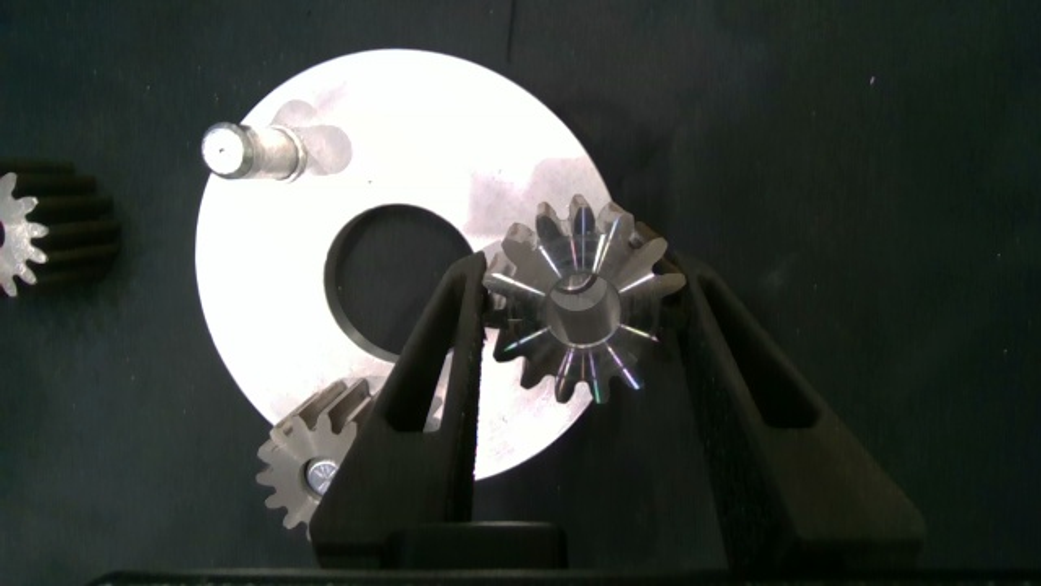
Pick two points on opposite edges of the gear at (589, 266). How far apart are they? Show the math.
Physical size ≈ 3.8 cm
Endpoints: (544, 377), (615, 206)
Size in the image = √((615 − 544)² + (377 − 206)²) = 185 px
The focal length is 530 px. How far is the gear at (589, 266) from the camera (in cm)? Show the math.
Distance = focal length × physical size / size in the image = 530 × 3.8 / 185 = 10.9 cm
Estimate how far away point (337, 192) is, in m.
0.159
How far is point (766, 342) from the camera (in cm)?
9.0
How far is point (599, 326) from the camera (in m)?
0.105
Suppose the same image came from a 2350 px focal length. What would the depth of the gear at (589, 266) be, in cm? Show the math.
Distance = focal length × physical size / size in the image = 2350 × 3.8 / 185 = 48.3 cm
